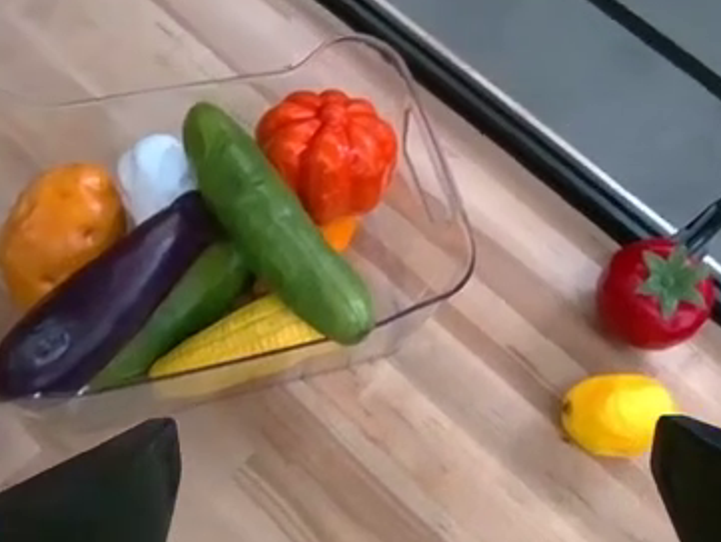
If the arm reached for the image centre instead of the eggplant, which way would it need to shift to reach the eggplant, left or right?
left
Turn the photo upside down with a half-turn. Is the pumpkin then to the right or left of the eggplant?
left
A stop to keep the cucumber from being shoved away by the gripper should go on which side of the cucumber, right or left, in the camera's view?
left
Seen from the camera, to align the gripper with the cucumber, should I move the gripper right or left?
left
